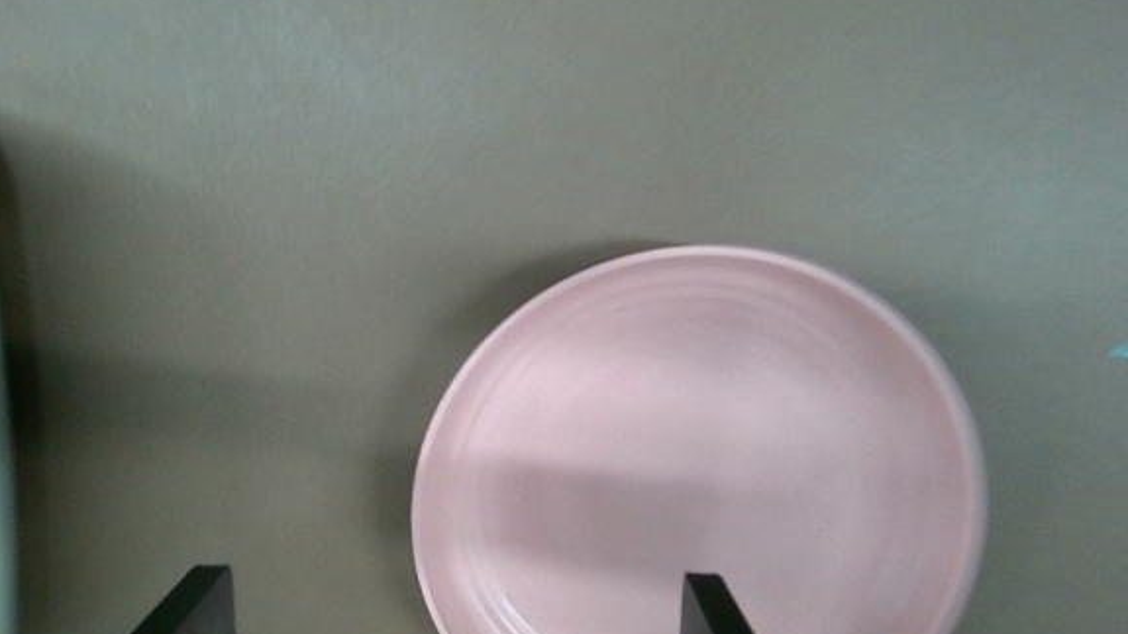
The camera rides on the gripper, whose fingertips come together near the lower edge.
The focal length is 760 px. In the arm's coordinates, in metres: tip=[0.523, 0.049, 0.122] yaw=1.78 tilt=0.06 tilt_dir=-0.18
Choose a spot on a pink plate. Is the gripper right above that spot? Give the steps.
Pink plate: pixel (724, 411)
Going straight down, the gripper lands at: (486, 444)
Error right in the picture ≈ 0.090 m
Error up in the picture ≈ 0.011 m
Picture right, in the arm's axes = (cos(yaw), sin(yaw)) = (cos(1.78), sin(1.78)) = (-0.208, 0.978)
Picture up, in the arm's axes = (-sin(yaw), cos(yaw)) = (-0.978, -0.208)
Move = error right × picture right + error up × picture up = 0.090 × (-0.208, 0.978) + 0.011 × (-0.978, -0.208) = (-0.029, 0.086) m
Goal = tip + move = (0.523, 0.049) + (-0.029, 0.086) = (0.494, 0.135) m
Length of the move = √((-0.029)² + 0.086²) = 0.091 m
Lined up (within 0.02 m)? 0.091 ≥ 0.02, so no
